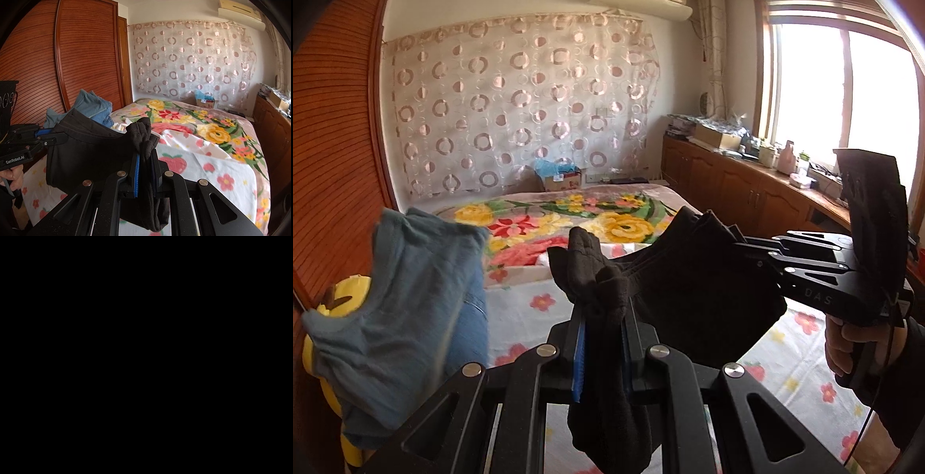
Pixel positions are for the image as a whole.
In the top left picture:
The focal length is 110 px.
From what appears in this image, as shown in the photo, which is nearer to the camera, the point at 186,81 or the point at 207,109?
the point at 207,109

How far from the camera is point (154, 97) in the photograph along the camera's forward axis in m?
2.235

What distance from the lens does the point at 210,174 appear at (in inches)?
9.79

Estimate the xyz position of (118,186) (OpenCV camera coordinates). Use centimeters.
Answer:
(-1.7, 4.0, 6.3)

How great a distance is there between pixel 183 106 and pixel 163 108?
0.807ft

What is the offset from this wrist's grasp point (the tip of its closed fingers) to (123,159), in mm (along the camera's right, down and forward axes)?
(-30, 11, 18)

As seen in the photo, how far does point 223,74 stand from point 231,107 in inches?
23.13

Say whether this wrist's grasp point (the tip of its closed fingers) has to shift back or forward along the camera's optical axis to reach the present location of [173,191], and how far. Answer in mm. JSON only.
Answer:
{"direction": "back", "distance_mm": 71}

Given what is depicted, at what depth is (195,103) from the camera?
72.05 inches

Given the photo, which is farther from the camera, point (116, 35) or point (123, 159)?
point (116, 35)

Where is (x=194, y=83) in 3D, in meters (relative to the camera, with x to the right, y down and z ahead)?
(0.867, -0.720, 1.731)

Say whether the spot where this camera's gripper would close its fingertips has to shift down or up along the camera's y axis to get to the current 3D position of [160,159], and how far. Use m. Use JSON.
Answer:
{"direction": "down", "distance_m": 0.066}

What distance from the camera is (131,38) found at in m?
1.777

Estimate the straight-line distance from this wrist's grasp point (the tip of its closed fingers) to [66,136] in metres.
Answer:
0.125

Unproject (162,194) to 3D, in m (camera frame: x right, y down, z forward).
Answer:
(0.012, 0.047, 0.065)

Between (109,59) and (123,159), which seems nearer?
(123,159)

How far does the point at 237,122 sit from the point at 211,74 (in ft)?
3.329

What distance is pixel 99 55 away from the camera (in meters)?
0.901

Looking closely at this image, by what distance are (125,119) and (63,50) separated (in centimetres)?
84.3

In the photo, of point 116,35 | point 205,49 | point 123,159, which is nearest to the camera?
point 123,159

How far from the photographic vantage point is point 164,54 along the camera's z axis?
171.0 cm

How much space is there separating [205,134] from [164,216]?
2.883 ft

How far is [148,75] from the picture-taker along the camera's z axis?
2065 mm

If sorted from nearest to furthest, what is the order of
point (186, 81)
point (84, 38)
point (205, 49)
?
point (84, 38) < point (205, 49) < point (186, 81)

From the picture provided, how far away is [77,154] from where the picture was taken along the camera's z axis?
0.499ft

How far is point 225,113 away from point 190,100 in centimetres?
87.8

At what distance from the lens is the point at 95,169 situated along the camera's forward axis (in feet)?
0.488
